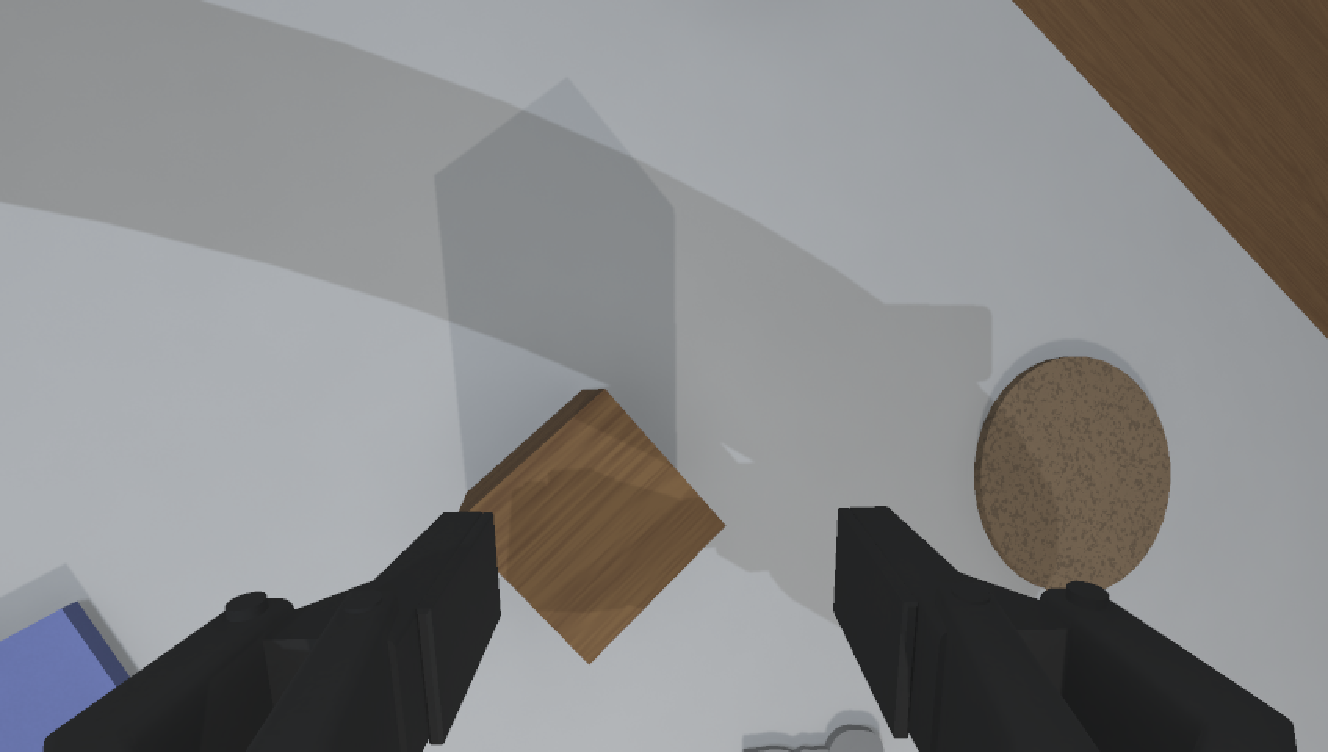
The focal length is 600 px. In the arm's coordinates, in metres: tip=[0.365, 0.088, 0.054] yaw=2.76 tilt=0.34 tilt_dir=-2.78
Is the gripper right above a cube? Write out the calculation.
Cube: pixel (591, 520)
Where the gripper would land: (622, 514)
Gap right in the picture ≈ -0.008 m
Gap up in the picture ≈ -0.001 m
Picture right, in the arm's axes = (cos(yaw), sin(yaw)) = (cos(2.76), sin(2.76)) = (-0.928, 0.372)
Picture up, in the arm's axes = (-sin(yaw), cos(yaw)) = (-0.372, -0.928)
Move = gap right * picture right + gap up * picture up = -0.008 * (-0.928, 0.372) + (-0.001) * (-0.372, -0.928) = (0.008, -0.002) m
Target = tip + move = (0.365, 0.088) + (0.008, -0.002) = (0.373, 0.086) m
Length of the move = sqrt(0.008^2 + (-0.002)^2) = 0.008 m
Lined up (within 0.02 m)? 0.008 < 0.02, so yes
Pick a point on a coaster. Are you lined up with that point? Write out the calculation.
Coaster: pixel (1071, 473)
Where the gripper would land: (622, 514)
Gap right in the picture ≈ 0.201 m
Gap up in the picture ≈ -0.004 m
Picture right, in the arm's axes = (cos(yaw), sin(yaw)) = (cos(2.76), sin(2.76)) = (-0.928, 0.372)
Picture up, in the arm's axes = (-sin(yaw), cos(yaw)) = (-0.372, -0.928)
Move = gap right * picture right + gap up * picture up = 0.201 * (-0.928, 0.372) + (-0.004) * (-0.372, -0.928) = (-0.185, 0.078) m
Target = tip + move = (0.365, 0.088) + (-0.185, 0.078) = (0.180, 0.166) m
Length of the move = sqrt((-0.185)^2 + 0.078^2) = 0.201 m
Lined up (within 0.02 m)? 0.201 >= 0.02, so no
